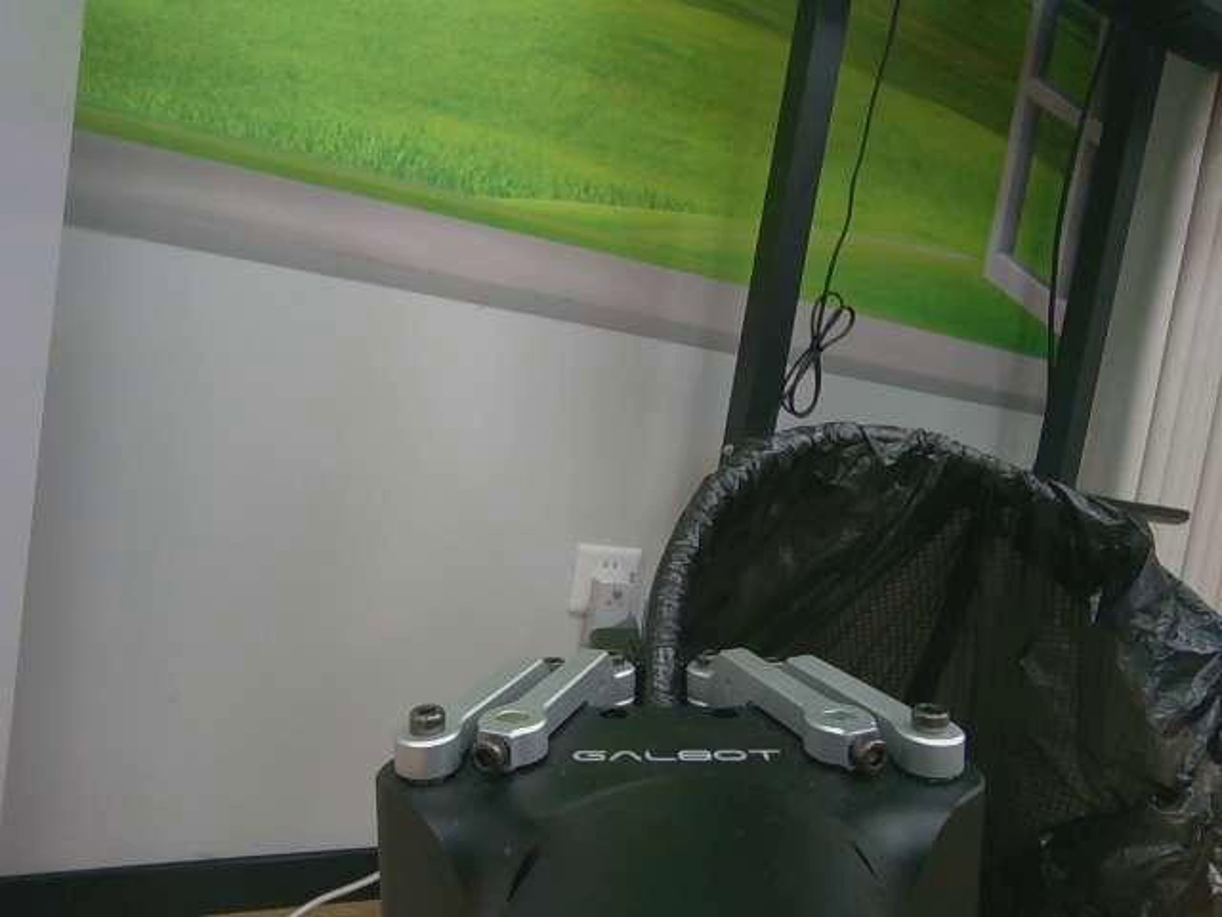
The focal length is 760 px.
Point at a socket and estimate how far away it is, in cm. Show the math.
Location: (617, 564)
Edges: (573, 578), (638, 584)
Size in the image = sqrt((638 - 573)**2 + (584 - 578)**2) = 65 px
Real size ~ 8.0 cm
Depth = focal length * real size / size in the image = 760 * 8.0 / 65 = 93.5 cm
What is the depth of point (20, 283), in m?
0.44
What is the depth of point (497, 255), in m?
0.82
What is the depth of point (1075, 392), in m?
1.02
